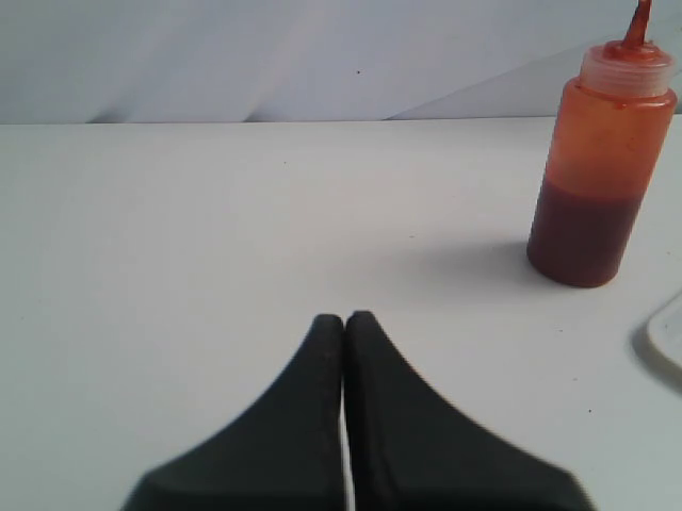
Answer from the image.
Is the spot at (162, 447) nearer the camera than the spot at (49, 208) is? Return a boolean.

True

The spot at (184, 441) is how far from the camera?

11.9 inches

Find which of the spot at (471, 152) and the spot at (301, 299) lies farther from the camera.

The spot at (471, 152)

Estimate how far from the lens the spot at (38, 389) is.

13.2 inches

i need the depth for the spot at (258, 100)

26.9 inches

